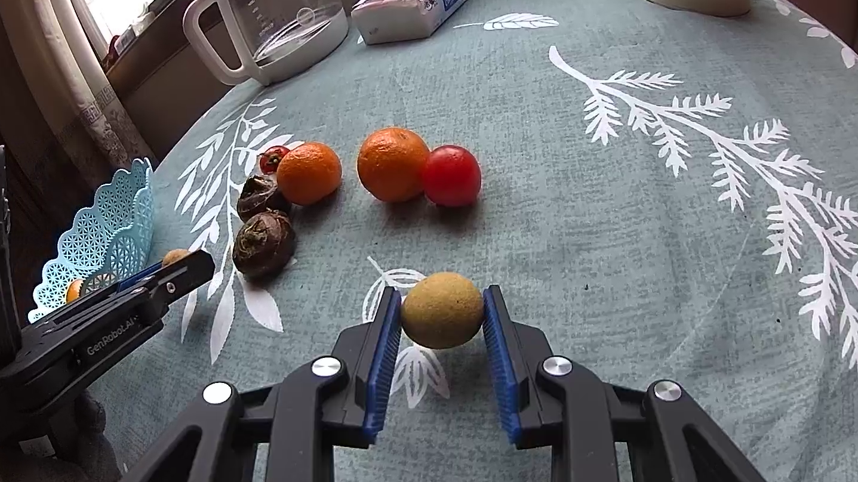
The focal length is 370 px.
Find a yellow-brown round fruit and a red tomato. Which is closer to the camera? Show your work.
Yellow-brown round fruit: pixel (443, 311), depth ~ 10.9 cm
Red tomato: pixel (449, 174), depth ~ 16.3 cm
Comparison: 10.9 < 16.3
Closer to the camera: yellow-brown round fruit
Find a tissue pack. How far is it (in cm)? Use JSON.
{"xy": [406, 7], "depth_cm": 32.2}
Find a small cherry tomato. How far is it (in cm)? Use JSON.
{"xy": [270, 158], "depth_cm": 23.5}
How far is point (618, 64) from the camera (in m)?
0.207
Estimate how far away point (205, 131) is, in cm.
38.3
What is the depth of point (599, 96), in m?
0.193
